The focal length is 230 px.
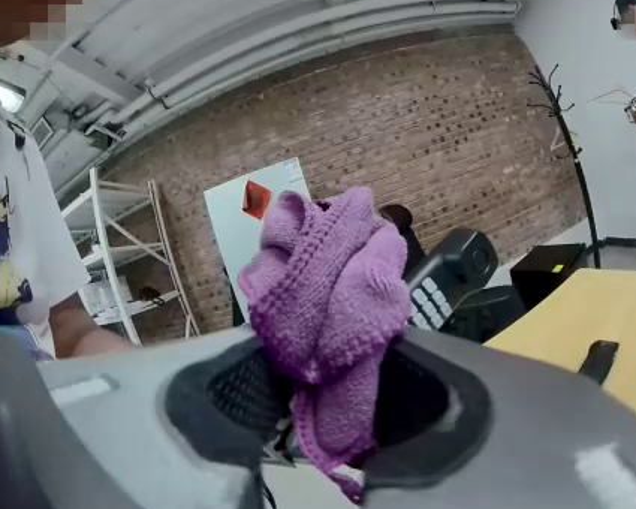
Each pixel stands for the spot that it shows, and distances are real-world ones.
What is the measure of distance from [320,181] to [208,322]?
1.535m

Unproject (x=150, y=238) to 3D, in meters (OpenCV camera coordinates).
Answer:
(-1.550, -0.095, 1.838)

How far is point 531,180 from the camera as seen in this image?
1405 mm

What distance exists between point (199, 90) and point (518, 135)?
270.5cm

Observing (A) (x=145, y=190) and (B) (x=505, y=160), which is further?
(A) (x=145, y=190)

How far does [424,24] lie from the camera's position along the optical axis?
46.40 inches

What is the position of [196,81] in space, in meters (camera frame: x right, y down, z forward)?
(-0.974, -1.299, 1.322)

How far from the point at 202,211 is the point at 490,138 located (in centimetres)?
247.0

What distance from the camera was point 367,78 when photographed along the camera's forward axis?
143.5cm

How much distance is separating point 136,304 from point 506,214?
9.514ft

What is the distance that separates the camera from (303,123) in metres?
1.553

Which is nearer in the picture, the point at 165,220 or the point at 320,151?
the point at 320,151

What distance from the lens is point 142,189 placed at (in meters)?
1.602

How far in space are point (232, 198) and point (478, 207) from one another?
1741 millimetres

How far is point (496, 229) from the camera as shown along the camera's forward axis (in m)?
1.519

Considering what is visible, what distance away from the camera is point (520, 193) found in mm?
1442

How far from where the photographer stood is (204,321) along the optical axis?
1900 millimetres

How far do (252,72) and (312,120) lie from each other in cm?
63.2

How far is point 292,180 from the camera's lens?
3.369 feet

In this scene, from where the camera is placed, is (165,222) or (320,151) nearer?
(320,151)

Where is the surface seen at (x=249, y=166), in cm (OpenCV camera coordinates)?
(-55.1, -67.7, 165.1)
